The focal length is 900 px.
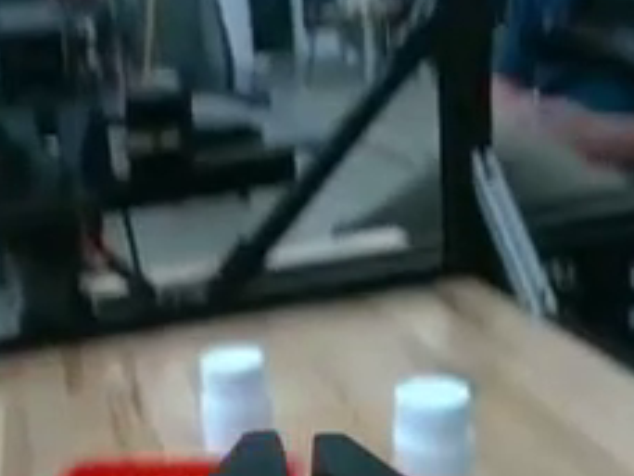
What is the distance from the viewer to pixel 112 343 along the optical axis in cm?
72.6

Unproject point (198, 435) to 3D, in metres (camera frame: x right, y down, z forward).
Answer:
(-0.078, 0.128, 0.573)

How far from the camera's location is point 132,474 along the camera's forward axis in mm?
406

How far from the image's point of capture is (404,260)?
825mm

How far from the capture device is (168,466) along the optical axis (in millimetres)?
403

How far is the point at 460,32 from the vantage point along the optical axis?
2.590 ft

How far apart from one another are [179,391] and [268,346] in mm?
95

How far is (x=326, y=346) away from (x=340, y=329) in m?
0.033

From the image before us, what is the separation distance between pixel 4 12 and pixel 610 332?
635 millimetres

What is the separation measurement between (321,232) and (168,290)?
177 mm

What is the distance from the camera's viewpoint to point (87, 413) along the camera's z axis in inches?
23.99

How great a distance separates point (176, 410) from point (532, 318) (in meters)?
0.295

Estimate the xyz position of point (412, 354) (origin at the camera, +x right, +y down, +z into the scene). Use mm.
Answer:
(69, 87, 675)

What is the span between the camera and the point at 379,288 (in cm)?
81.1

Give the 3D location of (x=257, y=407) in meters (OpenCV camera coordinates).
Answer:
(-0.035, 0.096, 0.505)

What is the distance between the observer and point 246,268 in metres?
0.805

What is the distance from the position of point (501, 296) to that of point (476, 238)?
66mm

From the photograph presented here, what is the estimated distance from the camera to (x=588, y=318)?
0.893 meters
